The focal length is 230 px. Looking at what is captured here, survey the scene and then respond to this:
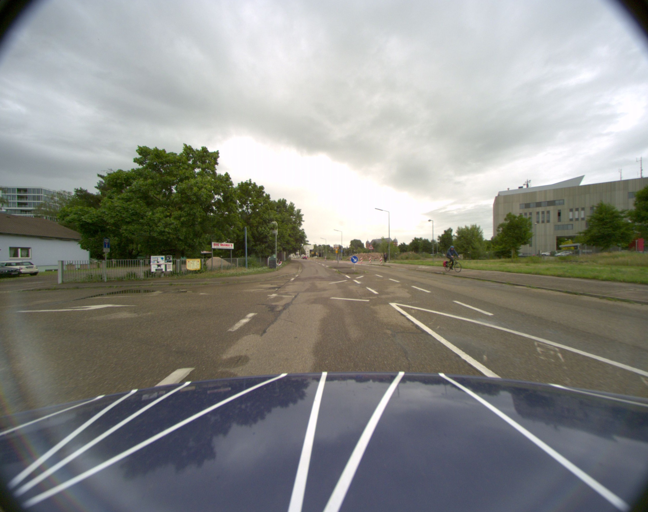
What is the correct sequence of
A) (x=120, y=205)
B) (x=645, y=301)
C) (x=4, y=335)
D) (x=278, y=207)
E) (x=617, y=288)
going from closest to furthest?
1. (x=4, y=335)
2. (x=645, y=301)
3. (x=617, y=288)
4. (x=120, y=205)
5. (x=278, y=207)

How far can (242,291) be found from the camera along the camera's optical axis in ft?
36.2

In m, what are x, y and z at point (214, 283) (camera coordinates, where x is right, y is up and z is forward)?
(-6.56, -1.50, 13.51)

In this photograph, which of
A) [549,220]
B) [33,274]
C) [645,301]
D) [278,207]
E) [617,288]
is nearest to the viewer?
[645,301]

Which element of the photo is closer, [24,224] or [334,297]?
[334,297]

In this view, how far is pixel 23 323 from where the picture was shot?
6252 mm

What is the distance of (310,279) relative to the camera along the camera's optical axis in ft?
49.7

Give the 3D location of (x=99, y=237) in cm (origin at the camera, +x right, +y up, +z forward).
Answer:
(-1366, 129, 1375)

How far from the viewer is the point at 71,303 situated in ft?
29.0

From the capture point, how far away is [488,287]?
10.6 meters

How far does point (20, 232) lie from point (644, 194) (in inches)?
2431

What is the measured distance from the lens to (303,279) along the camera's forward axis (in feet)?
49.5

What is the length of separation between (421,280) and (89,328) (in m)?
14.2

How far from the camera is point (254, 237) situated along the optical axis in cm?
2652

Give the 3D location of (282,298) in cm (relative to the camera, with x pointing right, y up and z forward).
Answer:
(-169, -158, 896)

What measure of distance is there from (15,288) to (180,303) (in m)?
14.0

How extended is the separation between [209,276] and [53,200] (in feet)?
265

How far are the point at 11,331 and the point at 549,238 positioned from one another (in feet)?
373

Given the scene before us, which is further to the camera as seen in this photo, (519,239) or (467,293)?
(519,239)

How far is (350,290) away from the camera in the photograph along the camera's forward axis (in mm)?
10625

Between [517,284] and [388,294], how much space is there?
21.6 feet

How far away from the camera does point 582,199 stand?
75008 millimetres

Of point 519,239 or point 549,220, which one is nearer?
point 519,239
